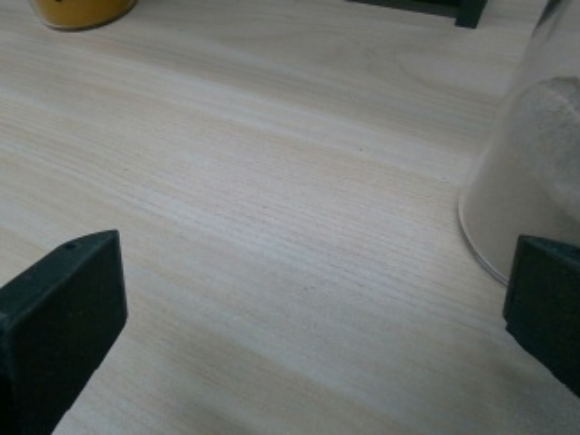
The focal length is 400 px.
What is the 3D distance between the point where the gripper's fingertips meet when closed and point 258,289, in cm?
2.2

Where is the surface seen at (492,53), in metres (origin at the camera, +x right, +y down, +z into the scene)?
(0.092, -0.074, 0.180)

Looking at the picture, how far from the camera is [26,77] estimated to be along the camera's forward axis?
0.195 metres

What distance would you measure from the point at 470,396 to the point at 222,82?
0.155m

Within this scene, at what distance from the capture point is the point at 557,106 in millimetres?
80

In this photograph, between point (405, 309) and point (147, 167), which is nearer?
point (405, 309)

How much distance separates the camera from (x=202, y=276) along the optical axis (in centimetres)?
12.3

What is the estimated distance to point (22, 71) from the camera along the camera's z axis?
0.198m

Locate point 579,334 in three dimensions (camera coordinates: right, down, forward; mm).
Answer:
(51, 21, 71)

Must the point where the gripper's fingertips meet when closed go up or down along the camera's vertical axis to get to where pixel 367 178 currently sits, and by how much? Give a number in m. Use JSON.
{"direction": "up", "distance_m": 0.020}

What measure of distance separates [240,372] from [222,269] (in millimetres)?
33

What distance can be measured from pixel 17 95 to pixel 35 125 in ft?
0.100

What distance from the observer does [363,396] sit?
10.1 centimetres

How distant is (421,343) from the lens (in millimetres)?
108

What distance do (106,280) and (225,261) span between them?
2.03 inches

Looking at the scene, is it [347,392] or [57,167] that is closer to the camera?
[347,392]

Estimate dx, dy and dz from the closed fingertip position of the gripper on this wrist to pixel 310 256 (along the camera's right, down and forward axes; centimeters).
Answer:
(0.2, 0.6, 1.3)

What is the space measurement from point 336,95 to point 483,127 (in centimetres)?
6.0

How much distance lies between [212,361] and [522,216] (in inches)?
3.46

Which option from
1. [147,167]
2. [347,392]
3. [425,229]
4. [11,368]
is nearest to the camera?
[11,368]

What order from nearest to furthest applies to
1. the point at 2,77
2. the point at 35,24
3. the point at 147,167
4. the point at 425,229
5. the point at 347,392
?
the point at 347,392
the point at 425,229
the point at 147,167
the point at 2,77
the point at 35,24

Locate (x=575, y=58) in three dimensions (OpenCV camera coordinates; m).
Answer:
(0.052, -0.029, 0.073)

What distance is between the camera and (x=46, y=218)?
141mm

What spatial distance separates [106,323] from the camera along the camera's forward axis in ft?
0.252

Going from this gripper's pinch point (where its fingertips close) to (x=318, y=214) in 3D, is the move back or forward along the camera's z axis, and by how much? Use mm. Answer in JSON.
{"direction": "forward", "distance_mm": 22}

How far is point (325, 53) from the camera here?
0.188m

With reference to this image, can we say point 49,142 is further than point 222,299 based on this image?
Yes
